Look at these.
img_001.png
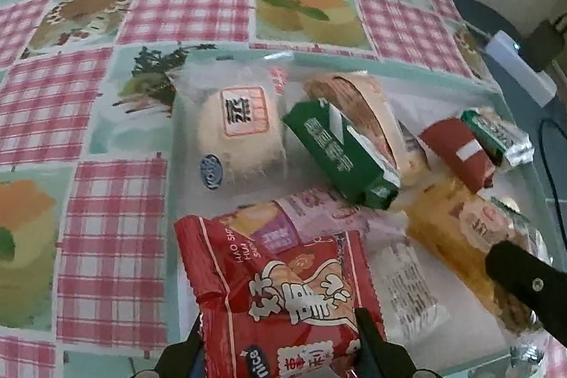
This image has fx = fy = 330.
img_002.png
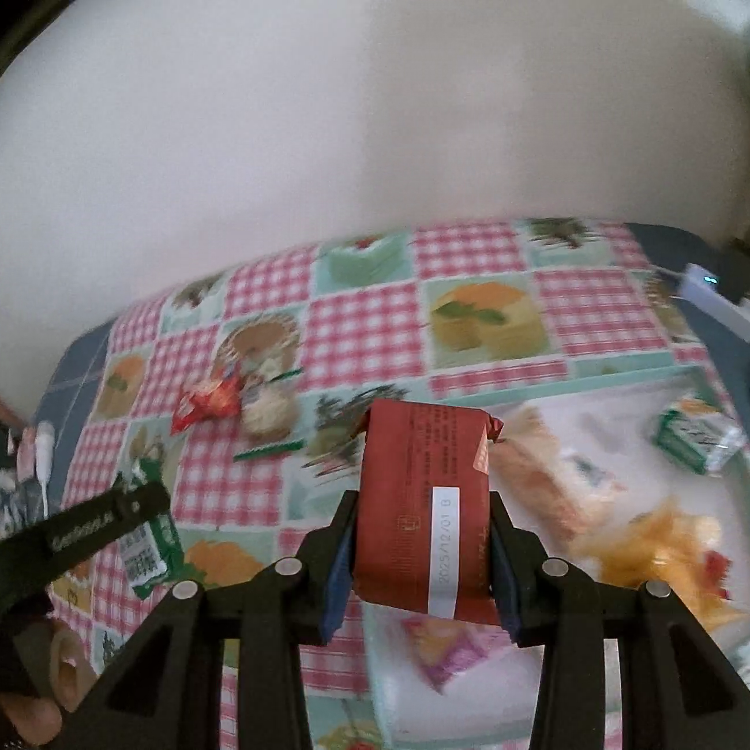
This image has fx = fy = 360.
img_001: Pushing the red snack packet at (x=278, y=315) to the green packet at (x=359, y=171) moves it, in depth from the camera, farther
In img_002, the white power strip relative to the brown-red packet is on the right.
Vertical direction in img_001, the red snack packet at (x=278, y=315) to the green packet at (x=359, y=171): up.
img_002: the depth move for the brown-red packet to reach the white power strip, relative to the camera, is farther
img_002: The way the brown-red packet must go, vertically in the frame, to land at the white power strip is up.
